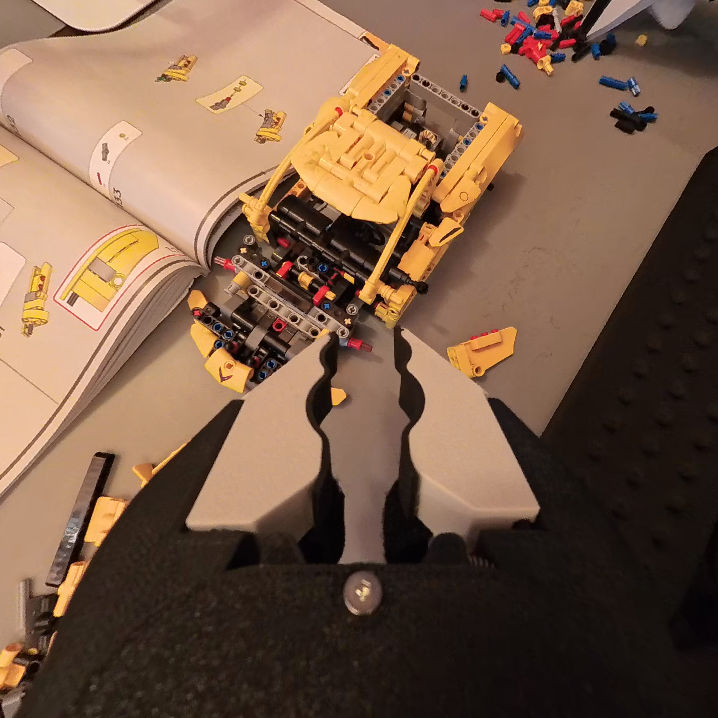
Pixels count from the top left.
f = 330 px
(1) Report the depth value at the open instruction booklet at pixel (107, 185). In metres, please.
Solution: 0.223 metres
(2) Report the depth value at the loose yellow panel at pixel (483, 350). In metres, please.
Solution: 0.225 metres
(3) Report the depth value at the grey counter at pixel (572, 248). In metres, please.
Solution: 0.251 metres
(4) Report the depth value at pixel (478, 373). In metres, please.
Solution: 0.217 metres
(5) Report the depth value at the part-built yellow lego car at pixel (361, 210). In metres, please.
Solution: 0.175 metres
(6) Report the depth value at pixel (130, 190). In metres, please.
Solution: 0.219 metres
